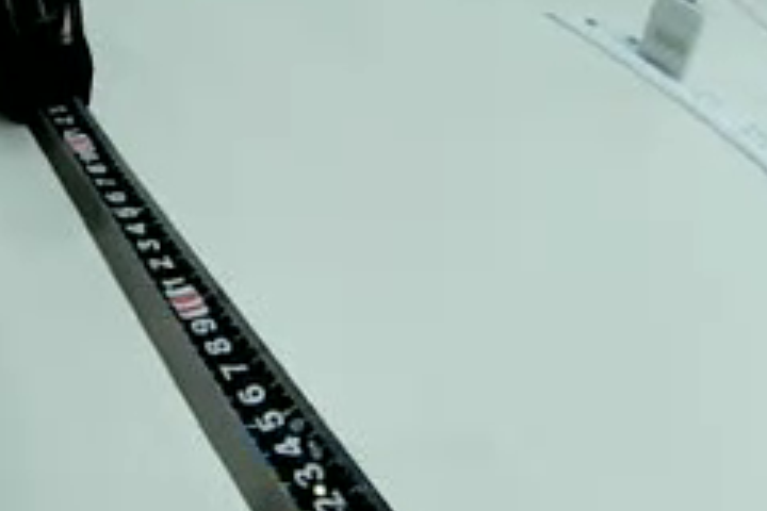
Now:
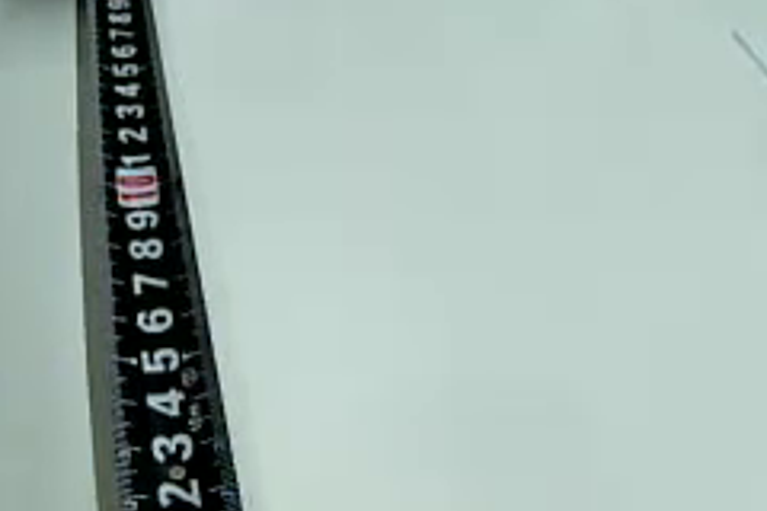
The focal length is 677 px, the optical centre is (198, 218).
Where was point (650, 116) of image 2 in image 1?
[495, 103]
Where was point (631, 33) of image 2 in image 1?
[460, 42]
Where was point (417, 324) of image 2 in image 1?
[386, 302]
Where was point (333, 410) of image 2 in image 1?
[356, 376]
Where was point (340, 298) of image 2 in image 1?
[326, 301]
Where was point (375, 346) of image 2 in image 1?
[364, 326]
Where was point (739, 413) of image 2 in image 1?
[638, 290]
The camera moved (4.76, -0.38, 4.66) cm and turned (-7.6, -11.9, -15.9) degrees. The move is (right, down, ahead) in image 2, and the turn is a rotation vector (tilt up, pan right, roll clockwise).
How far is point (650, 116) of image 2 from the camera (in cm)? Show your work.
Match in image 1: (495, 103)
Lens distortion: too large to triangulate
Depth ≈ 23.2 cm
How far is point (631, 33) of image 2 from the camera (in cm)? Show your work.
Match in image 1: (460, 42)
Lens distortion: too large to triangulate
Depth ≈ 27.2 cm
